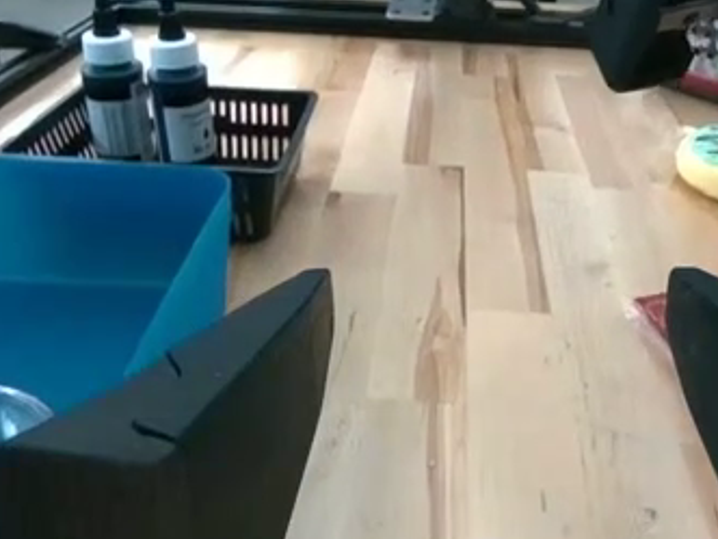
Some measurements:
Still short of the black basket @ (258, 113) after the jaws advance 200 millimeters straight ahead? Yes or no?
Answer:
Yes
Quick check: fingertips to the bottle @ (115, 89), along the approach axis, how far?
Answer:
302 millimeters
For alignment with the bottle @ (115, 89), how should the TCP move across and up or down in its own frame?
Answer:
201 millimeters left; 39 millimeters down
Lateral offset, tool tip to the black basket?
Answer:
131 millimeters left
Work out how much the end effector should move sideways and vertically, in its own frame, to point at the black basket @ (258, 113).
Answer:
131 millimeters left; 65 millimeters down
